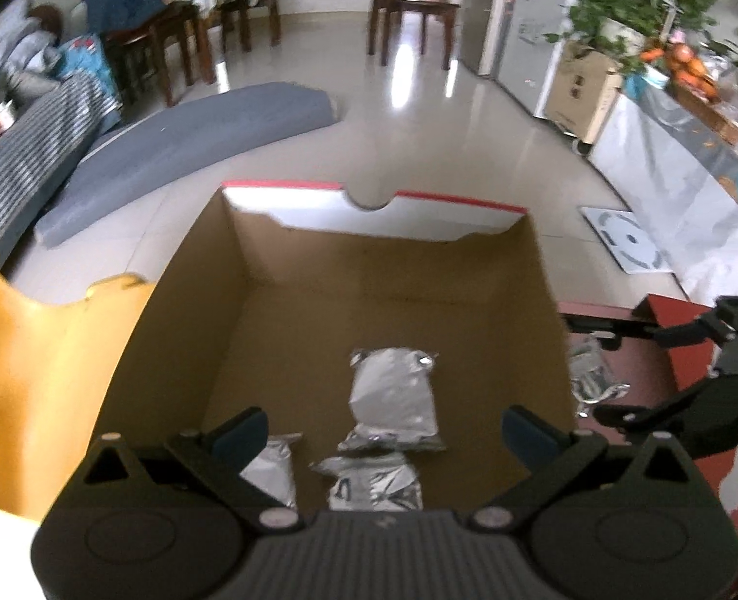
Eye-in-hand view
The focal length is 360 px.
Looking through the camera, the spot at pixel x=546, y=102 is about 1.24 m away.
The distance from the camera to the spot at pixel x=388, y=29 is 1.56 m.
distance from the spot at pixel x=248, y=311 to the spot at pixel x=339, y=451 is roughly 0.16 m
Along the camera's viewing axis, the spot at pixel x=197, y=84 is 1.54 m out.
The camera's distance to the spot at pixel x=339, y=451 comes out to 0.24 m.
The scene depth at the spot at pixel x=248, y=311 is 0.33 m.
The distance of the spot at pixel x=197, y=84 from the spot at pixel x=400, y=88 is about 1.08 m.
